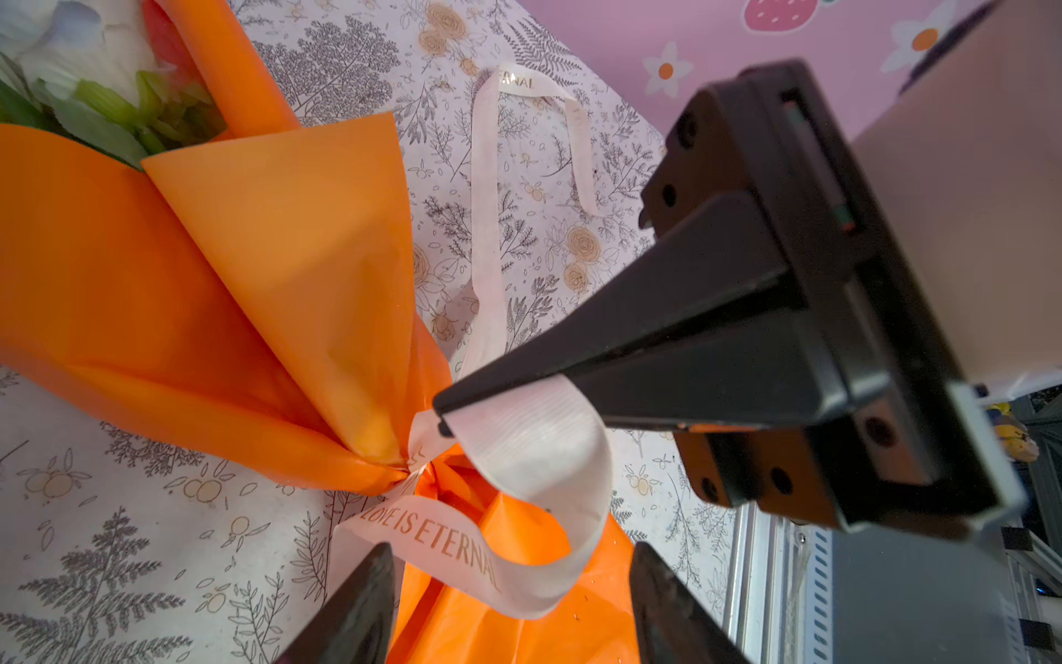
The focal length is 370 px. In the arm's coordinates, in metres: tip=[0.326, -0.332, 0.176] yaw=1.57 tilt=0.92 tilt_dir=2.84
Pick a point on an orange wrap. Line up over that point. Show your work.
Orange wrap: at (208, 312)
Spot straight below the gripper: (416, 533)
Error right in the image ≈ -0.120 m
Error up in the image ≈ 0.099 m
Image right, in the arm's axes = (cos(yaw), sin(yaw)) = (cos(1.57), sin(1.57)) = (0.001, 1.000)
Image up, in the arm's axes = (-sin(yaw), cos(yaw)) = (-1.000, 0.001)
Move = error right * image right + error up * image up = -0.120 * (0.001, 1.000) + 0.099 * (-1.000, 0.001) = (-0.099, -0.120) m
New position = tip + move = (0.326, -0.332) + (-0.099, -0.120) = (0.227, -0.452) m
Distance to move = sqrt((-0.099)^2 + (-0.120)^2) = 0.156 m
Lined up before the move (within 0.02 m)? 0.156 >= 0.02, so no
